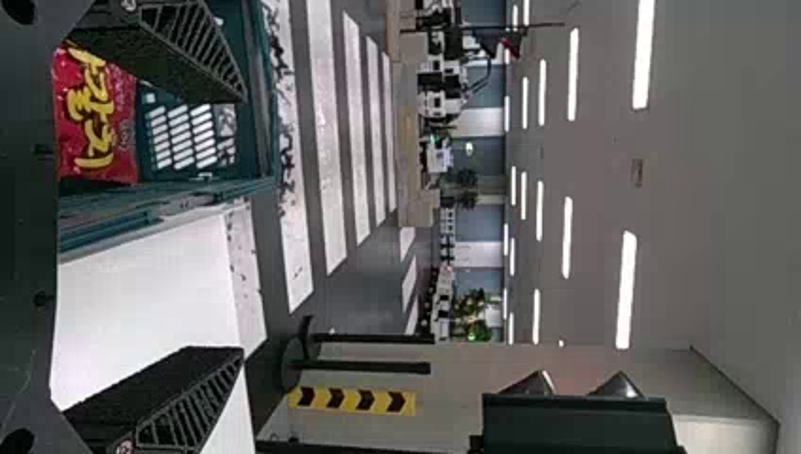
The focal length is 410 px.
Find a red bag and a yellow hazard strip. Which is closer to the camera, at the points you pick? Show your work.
Red bag: pixel (95, 87), depth ≈ 32.9 cm
Yellow hazard strip: pixel (323, 400), depth ≈ 247.4 cm
Compare the depths: 32.9 < 247.4
Closer: red bag
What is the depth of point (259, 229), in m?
2.209
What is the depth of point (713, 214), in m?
2.614
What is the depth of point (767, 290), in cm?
215.9
